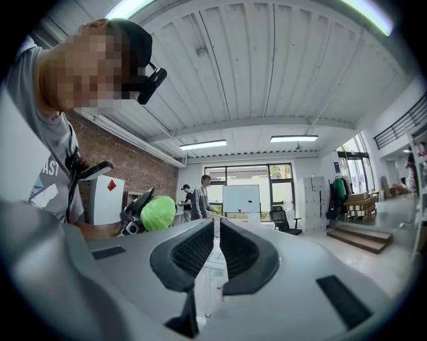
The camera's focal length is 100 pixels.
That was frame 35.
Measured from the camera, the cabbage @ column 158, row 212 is 0.19 m away.
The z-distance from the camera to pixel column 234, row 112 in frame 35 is 1.77 m.
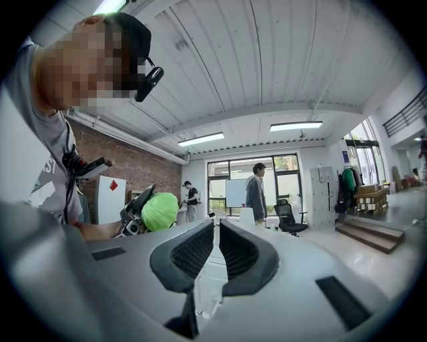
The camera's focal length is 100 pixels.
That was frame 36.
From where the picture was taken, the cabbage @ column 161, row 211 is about 0.19 m away.
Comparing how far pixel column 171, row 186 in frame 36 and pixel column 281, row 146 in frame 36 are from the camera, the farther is pixel column 171, row 186 in frame 36.
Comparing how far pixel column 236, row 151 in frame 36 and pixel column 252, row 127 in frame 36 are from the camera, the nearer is pixel column 252, row 127 in frame 36.
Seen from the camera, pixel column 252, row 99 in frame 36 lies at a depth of 1.53 m.
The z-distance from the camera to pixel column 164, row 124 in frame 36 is 2.21 m.
